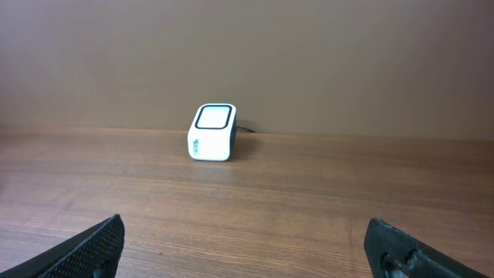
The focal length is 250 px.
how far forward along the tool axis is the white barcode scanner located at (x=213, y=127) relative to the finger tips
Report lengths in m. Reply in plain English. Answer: The remaining forward travel before the fingers are even with the white barcode scanner located at (x=213, y=127) is 0.412 meters.
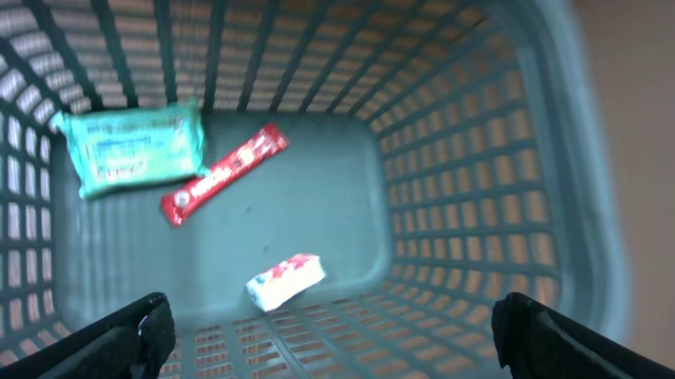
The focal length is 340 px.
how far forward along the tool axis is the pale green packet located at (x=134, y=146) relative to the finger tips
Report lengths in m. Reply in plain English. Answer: The remaining forward travel before the fingers are even with the pale green packet located at (x=134, y=146) is 0.237 meters.
